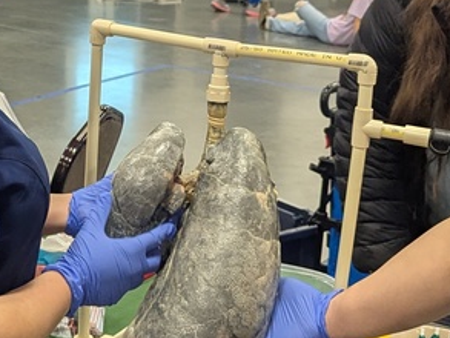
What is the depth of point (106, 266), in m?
1.29
